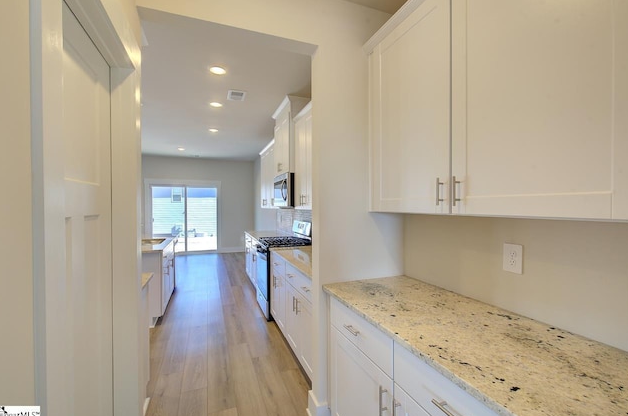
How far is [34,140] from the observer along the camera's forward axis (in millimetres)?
554

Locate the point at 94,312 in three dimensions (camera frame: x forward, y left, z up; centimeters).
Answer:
(114, 93, -44)

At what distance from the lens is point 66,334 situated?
692mm

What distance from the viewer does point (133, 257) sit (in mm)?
1288

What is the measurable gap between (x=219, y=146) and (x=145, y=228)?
3.08m

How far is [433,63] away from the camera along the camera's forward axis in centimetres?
119

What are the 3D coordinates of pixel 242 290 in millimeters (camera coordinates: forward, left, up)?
(4320, 1154, -1331)

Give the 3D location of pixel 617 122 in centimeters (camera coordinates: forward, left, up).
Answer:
(67, -76, 21)

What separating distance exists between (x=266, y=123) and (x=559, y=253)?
12.1 feet

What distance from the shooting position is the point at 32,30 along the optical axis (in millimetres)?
548

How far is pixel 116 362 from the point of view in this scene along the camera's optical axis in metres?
1.28

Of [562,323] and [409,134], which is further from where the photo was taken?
[409,134]

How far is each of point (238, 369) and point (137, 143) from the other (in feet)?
6.34

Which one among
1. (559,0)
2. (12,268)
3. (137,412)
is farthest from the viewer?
(137,412)

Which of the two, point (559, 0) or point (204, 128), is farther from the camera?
point (204, 128)

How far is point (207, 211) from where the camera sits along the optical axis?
7555 millimetres

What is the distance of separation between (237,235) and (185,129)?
4.02m

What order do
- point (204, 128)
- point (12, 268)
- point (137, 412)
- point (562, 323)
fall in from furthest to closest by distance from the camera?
point (204, 128) → point (137, 412) → point (562, 323) → point (12, 268)

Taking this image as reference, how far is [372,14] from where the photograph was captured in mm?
1703

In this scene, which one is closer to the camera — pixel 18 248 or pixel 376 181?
pixel 18 248

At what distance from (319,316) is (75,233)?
4.08 ft

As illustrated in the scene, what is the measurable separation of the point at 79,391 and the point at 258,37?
5.93ft

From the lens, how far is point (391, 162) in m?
1.47
